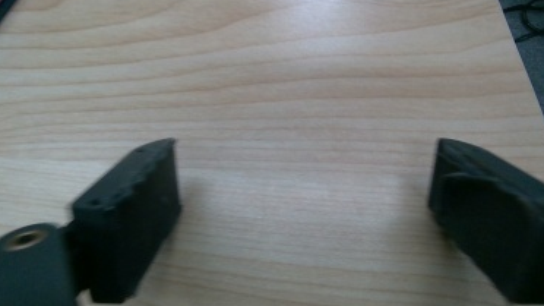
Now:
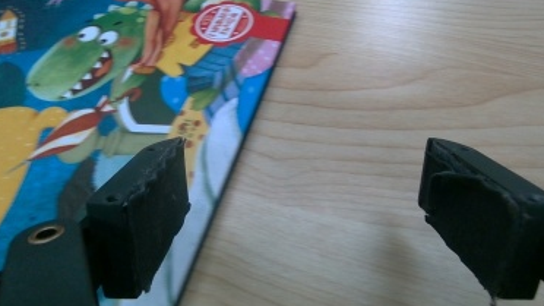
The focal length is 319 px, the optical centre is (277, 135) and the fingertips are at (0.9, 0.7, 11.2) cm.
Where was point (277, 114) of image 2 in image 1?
out of view
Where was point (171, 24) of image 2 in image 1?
out of view
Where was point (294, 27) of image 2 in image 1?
out of view
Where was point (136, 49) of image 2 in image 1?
out of view
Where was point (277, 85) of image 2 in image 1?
[4, 31]
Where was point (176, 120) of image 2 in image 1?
out of view
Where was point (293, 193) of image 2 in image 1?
out of view
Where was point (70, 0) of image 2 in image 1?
out of view
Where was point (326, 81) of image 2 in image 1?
[63, 21]
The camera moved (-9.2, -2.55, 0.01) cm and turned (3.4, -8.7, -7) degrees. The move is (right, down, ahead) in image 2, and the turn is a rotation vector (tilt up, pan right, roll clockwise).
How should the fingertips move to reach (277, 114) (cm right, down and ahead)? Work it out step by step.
Same point in image 1: out of view, so can't triangulate
Depth ≈ 14.9 cm
Right of the camera = (x - centre x) · depth / focal length = (277 - 277) · 14.9 / 319 = 0.0 cm
Down from the camera = (y - centre y) · depth / focal length = (114 - 135) · 14.9 / 319 = -1.0 cm
From the fingertips = (right, down, depth) - fingertips = (0.0, -1.0, 14.9) - (0.9, 0.7, 11.2) = (-0.9, -1.7, 3.7) cm
If I closed now, would that point be between the fingertips? no
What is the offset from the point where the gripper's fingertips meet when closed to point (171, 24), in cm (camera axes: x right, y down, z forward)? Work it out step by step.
Same point in image 1: out of view, so can't triangulate
Depth ≈ 17.8 cm
Right of the camera = (x - centre x) · depth / focal length = (171 - 277) · 17.8 / 319 = -5.9 cm
Down from the camera = (y - centre y) · depth / focal length = (24 - 135) · 17.8 / 319 = -6.2 cm
From the fingertips = (right, down, depth) - fingertips = (-5.9, -6.2, 17.8) - (0.9, 0.7, 11.2) = (-6.8, -6.9, 6.6) cm
If I closed now, would that point be between the fingertips? no
